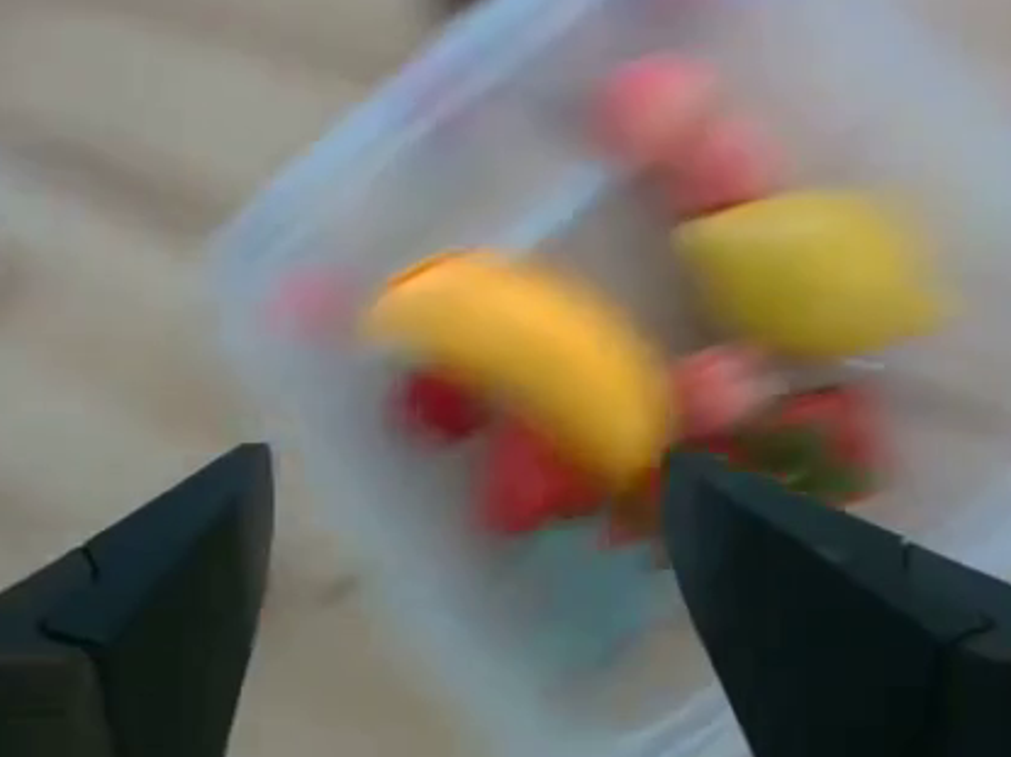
What gripper opening do I need for the strawberry at x=442, y=410?

18mm or so.

What is the maximum extent of the strawberry at x=442, y=410?

About 27mm.

Please tell me the depth of the strawberry at x=442, y=410 as seen from the camera.

Maybe 231mm.

